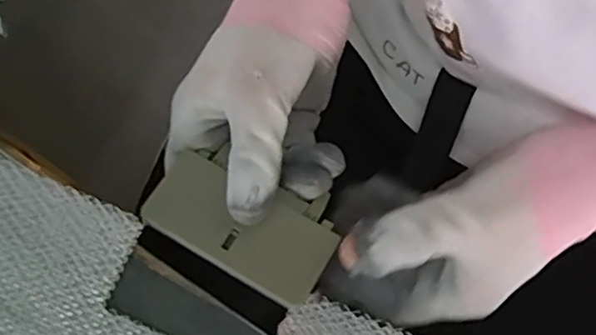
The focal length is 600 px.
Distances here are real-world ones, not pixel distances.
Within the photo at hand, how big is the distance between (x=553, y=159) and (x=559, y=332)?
227 mm

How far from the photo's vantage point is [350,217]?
317 mm

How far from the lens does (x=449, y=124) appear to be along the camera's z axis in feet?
1.239

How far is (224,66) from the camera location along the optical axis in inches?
11.22

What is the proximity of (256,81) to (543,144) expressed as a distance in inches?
5.27

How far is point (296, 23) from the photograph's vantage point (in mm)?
282

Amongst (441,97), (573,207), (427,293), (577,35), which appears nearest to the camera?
(577,35)

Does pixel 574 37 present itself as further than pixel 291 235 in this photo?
No

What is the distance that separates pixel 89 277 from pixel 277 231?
3.40 inches

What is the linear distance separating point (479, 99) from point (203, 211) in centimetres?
18.0

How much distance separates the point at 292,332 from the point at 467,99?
181 mm

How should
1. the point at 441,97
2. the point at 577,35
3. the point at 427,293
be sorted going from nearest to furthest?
the point at 577,35 → the point at 427,293 → the point at 441,97

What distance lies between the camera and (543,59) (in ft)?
0.825

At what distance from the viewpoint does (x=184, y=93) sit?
29.8 centimetres

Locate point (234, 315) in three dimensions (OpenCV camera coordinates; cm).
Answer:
(-2.8, 6.6, 26.9)

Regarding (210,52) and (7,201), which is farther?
(210,52)

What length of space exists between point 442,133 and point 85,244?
227mm

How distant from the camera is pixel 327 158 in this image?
285mm

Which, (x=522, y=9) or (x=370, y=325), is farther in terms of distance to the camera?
(x=370, y=325)

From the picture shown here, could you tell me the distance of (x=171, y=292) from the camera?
0.886ft

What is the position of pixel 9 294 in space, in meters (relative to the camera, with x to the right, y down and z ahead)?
(-0.125, 0.055, 0.261)

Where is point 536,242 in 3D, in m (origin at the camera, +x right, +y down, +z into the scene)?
(0.106, 0.033, 0.269)

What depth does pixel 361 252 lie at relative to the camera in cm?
25.6
